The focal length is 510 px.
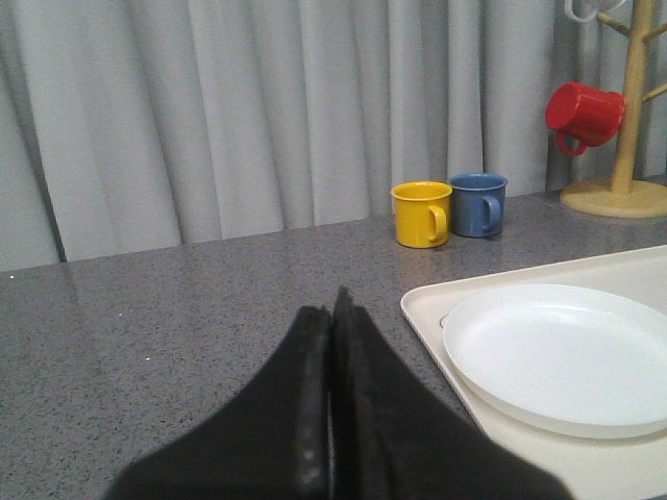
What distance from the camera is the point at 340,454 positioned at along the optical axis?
0.287 ft

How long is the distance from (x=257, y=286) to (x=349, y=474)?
0.523 metres

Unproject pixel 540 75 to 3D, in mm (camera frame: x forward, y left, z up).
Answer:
(758, -303, 223)

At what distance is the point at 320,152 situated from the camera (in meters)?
0.734

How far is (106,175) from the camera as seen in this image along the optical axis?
0.678 meters

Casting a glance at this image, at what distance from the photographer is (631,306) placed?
1.459ft

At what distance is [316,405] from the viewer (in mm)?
72

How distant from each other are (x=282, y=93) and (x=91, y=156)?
0.265 meters

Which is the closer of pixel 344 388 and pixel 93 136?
pixel 344 388

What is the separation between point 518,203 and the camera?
31.15 inches

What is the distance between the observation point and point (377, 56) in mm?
727

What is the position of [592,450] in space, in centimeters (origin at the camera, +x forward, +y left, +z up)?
(32.5, -16.3, -14.1)

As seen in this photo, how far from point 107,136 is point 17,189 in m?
0.136

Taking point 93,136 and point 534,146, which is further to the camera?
point 534,146

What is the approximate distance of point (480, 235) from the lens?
67.3 cm

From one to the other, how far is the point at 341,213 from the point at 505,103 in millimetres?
295

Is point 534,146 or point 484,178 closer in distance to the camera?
point 484,178

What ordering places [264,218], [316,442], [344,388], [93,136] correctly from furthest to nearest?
1. [264,218]
2. [93,136]
3. [344,388]
4. [316,442]

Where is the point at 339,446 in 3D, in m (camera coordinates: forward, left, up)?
(0.089, -0.001, -0.038)

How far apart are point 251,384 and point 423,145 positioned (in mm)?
716

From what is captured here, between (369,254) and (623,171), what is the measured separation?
38.9cm

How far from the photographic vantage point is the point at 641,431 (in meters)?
0.323

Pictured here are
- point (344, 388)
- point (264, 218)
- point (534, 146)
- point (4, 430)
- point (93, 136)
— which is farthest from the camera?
point (534, 146)
